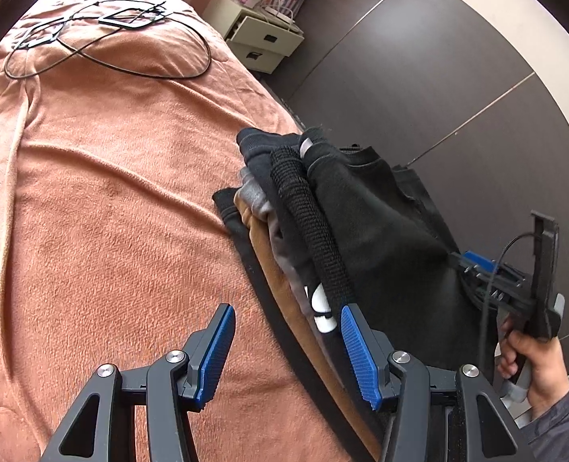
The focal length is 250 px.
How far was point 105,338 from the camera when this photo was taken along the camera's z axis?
12.4 centimetres

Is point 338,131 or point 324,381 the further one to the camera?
point 338,131

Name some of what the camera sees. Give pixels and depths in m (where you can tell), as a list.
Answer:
- black cable [121,69]
- bed [96,190]: 0.165 m
- cream nightstand [261,37]: 0.928 m

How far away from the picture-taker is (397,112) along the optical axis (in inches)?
36.66

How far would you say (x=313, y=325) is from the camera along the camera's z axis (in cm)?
16.5

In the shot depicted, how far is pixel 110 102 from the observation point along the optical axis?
0.663ft

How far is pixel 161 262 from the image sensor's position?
0.574 feet

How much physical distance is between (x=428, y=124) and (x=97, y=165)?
3.690ft

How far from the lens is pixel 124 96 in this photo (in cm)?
21.5

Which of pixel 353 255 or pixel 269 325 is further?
pixel 269 325

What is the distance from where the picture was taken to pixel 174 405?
5.0 cm

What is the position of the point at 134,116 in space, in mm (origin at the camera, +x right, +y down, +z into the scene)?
(-169, -131, 216)

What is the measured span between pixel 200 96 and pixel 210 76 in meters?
0.06

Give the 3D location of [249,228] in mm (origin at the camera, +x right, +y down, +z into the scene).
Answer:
(-29, -2, 203)

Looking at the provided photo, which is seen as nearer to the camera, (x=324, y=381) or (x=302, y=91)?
(x=324, y=381)

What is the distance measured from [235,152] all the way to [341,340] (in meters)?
0.23

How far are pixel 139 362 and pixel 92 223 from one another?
0.11 m

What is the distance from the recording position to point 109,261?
150 mm
